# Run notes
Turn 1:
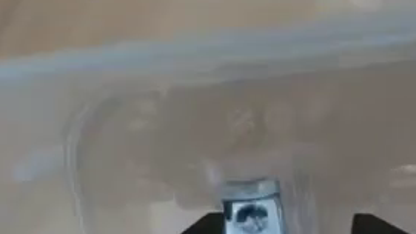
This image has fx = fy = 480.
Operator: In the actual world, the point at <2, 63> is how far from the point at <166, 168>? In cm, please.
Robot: 5.3 cm
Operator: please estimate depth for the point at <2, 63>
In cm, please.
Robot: 13.6 cm
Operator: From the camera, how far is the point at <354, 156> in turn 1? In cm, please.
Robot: 13.2 cm
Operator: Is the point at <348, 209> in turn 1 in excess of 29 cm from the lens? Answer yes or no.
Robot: no
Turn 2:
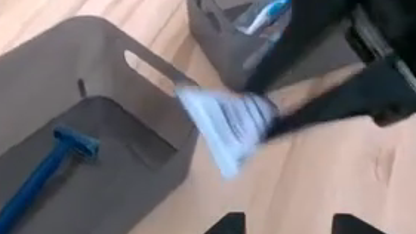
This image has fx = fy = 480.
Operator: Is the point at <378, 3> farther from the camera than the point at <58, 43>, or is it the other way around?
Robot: the point at <58, 43>
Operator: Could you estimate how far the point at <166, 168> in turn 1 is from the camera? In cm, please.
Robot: 13.8 cm
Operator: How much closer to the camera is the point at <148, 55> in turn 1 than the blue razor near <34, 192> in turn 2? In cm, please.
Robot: 22.8 cm
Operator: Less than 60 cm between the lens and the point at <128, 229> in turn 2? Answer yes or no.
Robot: yes
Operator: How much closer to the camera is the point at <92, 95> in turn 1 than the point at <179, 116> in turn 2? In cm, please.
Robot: 25.1 cm
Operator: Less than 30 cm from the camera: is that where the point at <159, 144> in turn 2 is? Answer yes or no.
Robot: no
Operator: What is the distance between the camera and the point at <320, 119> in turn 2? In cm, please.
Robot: 21.7 cm
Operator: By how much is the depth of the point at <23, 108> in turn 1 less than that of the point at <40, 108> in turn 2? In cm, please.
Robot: 26.7 cm
